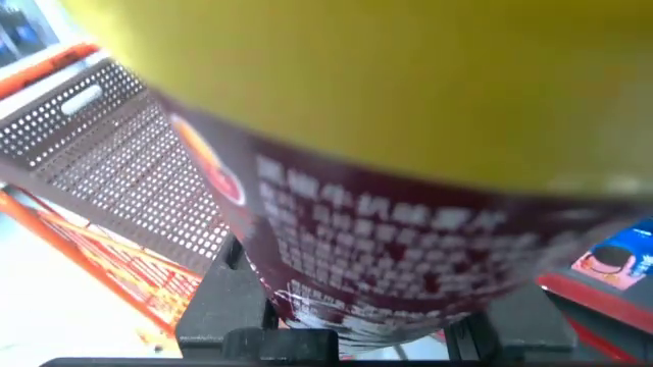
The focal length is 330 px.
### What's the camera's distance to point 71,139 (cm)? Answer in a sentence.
The camera sees point 71,139 at a depth of 53.2 cm.

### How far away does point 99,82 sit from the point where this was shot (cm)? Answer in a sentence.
The camera sees point 99,82 at a depth of 54.7 cm.

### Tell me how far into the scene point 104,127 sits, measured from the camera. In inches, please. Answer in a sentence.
The z-distance from the camera to point 104,127 is 21.4 in.

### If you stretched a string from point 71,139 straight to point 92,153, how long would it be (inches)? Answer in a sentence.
Measured point to point, point 71,139 and point 92,153 are 2.1 in apart.

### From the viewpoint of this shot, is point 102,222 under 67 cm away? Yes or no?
Yes

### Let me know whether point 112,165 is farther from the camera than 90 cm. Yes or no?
No

